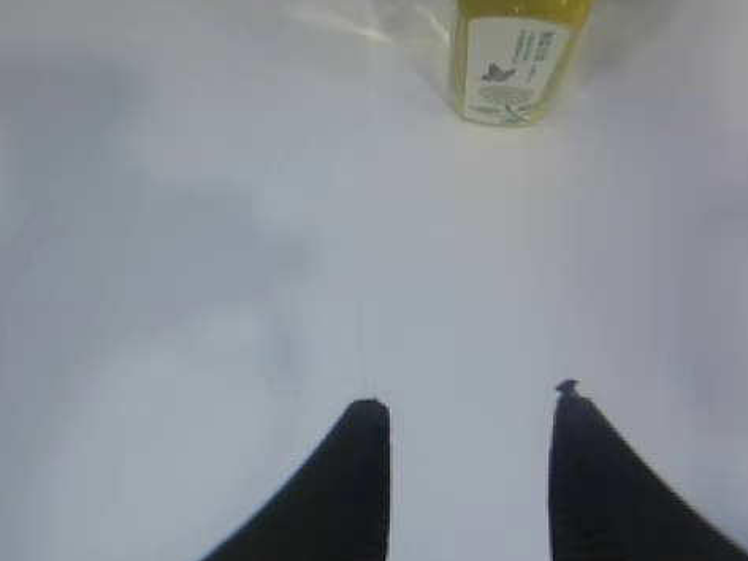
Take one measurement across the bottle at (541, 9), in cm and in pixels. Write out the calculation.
Actual span ≈ 5.5 cm
Edge pixels: (457, 4), (587, 13)
Span in the image = √((587 − 457)² + (13 − 4)²) = 130 px
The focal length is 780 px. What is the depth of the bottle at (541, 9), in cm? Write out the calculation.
Distance from the camera = focal length × actual span / span in the image = 780 × 5.5 / 130 = 33.0 cm
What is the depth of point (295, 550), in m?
0.078
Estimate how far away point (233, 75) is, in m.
0.451
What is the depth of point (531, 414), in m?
0.418
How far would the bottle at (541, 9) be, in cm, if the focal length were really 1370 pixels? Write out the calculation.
Distance from the camera = focal length × actual span / span in the image = 1370 × 5.5 / 130 = 58.0 cm
